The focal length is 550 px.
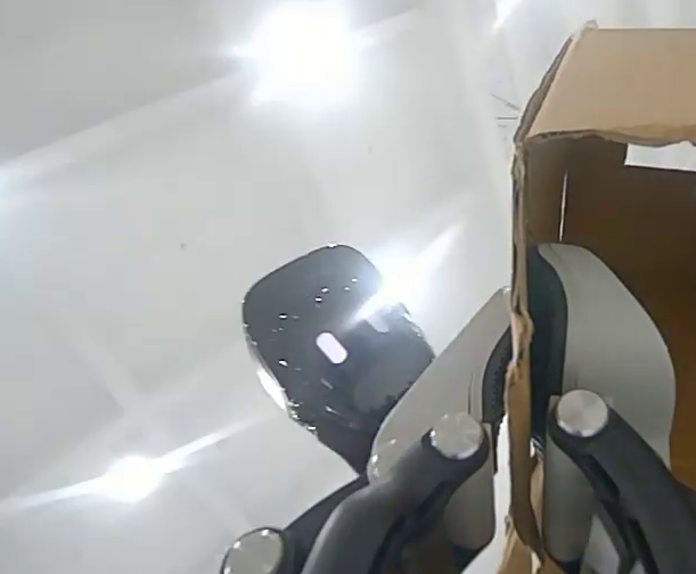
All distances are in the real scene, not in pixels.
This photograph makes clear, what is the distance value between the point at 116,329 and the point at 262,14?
87.79 inches

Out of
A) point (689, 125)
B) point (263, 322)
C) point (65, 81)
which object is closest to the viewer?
point (689, 125)

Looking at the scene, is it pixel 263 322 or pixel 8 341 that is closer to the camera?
pixel 263 322

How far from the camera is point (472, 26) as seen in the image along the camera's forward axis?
13.620 ft

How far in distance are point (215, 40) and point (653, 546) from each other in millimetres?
4132

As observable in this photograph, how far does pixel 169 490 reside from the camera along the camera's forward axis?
402.8 centimetres

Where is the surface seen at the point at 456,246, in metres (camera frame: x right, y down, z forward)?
(0.915, -0.329, 4.319)

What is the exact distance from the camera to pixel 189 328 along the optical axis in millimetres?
3967

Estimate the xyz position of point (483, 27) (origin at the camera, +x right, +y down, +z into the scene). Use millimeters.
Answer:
(1087, -2063, 4174)

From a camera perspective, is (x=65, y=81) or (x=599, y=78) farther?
(x=65, y=81)

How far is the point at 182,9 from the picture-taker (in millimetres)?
3702

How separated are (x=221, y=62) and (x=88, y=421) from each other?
243.1 centimetres

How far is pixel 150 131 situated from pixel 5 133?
761 millimetres

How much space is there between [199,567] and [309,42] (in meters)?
3.68

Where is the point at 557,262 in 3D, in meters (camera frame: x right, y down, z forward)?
(0.043, -0.005, 0.103)

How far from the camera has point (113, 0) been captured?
3.61 metres

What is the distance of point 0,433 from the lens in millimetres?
3848

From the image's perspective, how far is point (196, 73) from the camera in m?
3.77

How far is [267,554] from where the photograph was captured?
0.07 meters

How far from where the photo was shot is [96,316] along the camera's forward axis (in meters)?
3.85

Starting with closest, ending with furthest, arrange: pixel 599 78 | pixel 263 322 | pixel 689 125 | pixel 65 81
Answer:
1. pixel 689 125
2. pixel 599 78
3. pixel 263 322
4. pixel 65 81

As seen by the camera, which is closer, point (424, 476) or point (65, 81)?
point (424, 476)

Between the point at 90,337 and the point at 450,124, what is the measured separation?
9.412 feet
